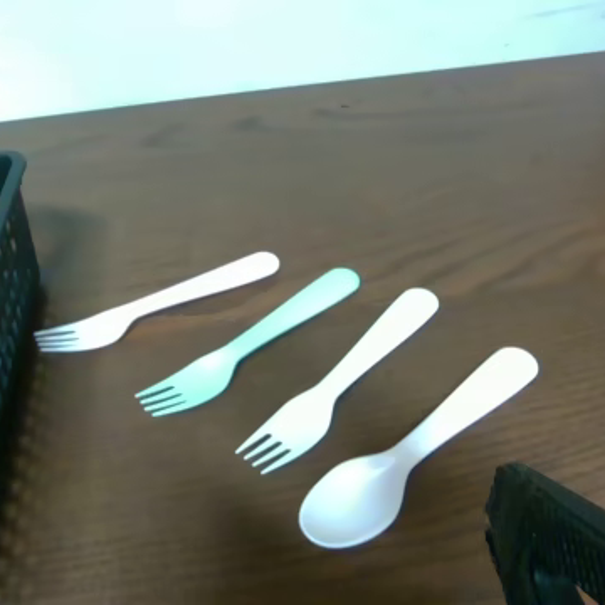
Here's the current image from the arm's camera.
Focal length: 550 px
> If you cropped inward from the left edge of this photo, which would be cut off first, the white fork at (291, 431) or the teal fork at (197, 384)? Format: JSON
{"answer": "the teal fork"}
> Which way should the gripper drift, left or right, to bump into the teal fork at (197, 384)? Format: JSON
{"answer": "left"}
